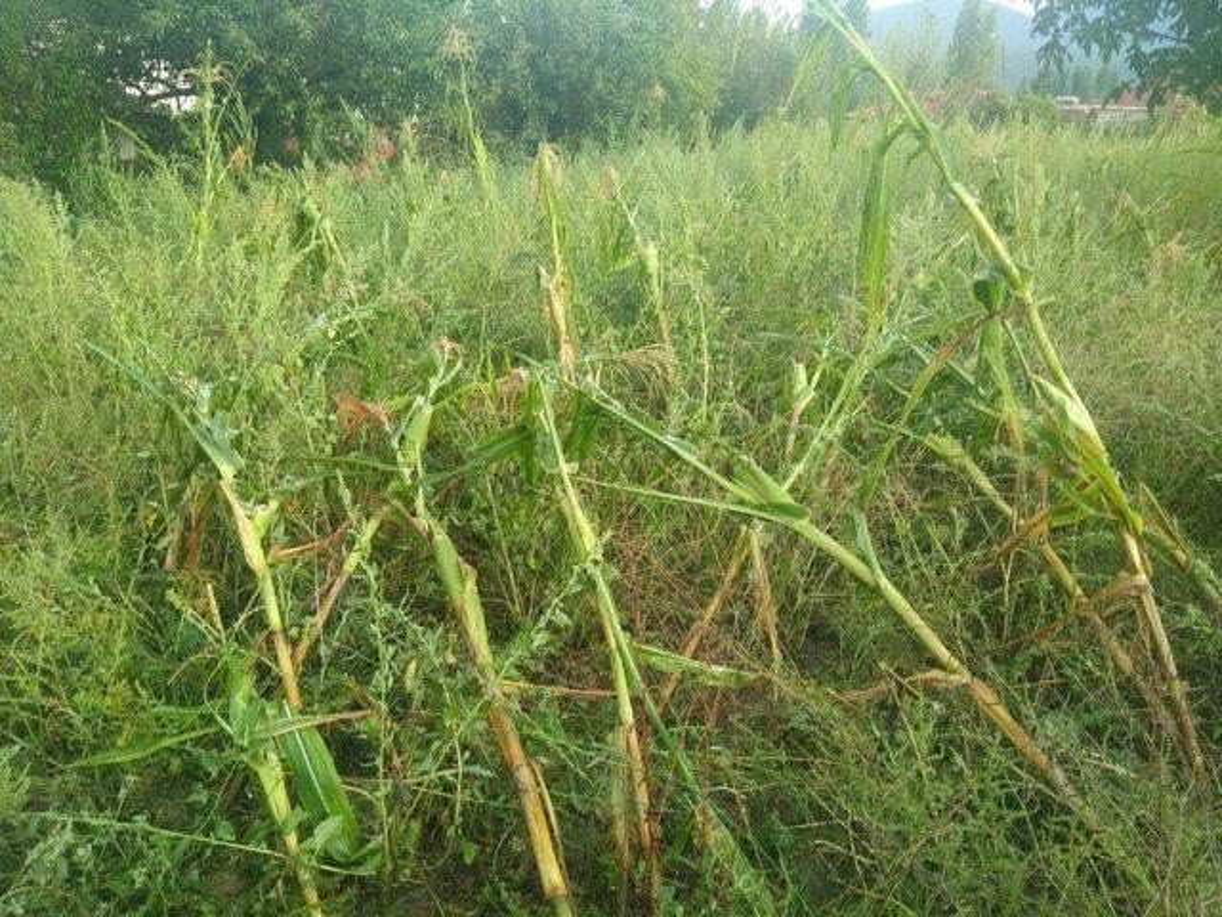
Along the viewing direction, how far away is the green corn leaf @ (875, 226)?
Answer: 2.93 m.
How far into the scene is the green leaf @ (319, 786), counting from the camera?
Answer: 2.67 m.
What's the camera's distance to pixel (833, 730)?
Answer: 2.90 m.
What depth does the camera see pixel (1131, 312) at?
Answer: 4.31 m.
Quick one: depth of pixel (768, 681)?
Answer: 3.13 m.
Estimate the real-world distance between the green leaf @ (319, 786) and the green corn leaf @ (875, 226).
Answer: 1.47 m.
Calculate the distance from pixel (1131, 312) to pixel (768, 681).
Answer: 1.86 m.
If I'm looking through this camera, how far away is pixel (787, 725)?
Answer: 3.01 m.
